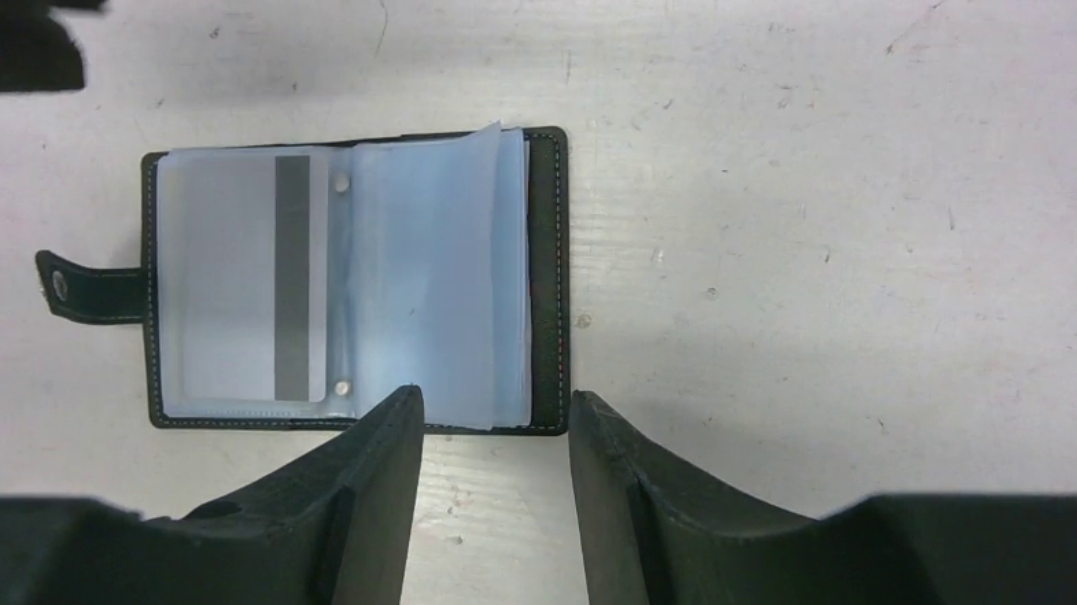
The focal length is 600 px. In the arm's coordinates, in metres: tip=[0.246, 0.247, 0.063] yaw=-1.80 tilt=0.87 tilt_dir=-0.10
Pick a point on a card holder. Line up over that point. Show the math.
Card holder: pixel (92, 295)
Spot straight below the gripper: (520, 379)
Error right in the picture ≈ -0.154 m
Error up in the picture ≈ 0.029 m
Picture right, in the arm's axes = (cos(yaw), sin(yaw)) = (cos(-1.80), sin(-1.80)) = (-0.227, -0.974)
Picture up, in the arm's axes = (-sin(yaw), cos(yaw)) = (0.974, -0.227)
Move = error right · picture right + error up · picture up = -0.154 · (-0.227, -0.974) + 0.029 · (0.974, -0.227) = (0.063, 0.143) m
Goal = tip + move = (0.246, 0.247) + (0.063, 0.143) = (0.309, 0.390) m
Distance to move = √(0.063² + 0.143²) = 0.156 m
Lined up to begin with (within 0.02 m)? 0.156 ≥ 0.02, so no
